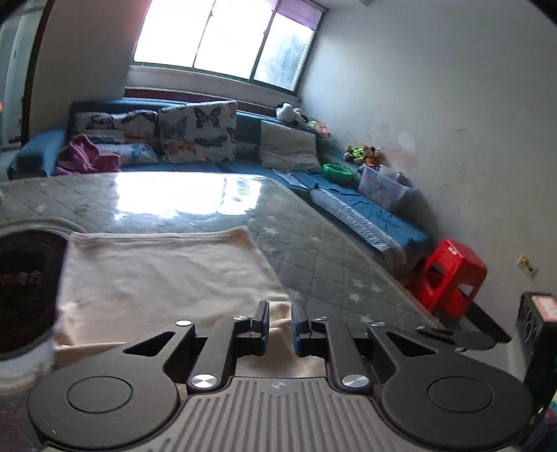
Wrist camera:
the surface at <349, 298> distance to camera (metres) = 0.38
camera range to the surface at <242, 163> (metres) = 1.94
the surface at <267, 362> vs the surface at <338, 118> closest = surface at <267, 362>
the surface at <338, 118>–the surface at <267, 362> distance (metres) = 2.76
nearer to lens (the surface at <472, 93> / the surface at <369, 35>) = surface at <472, 93>
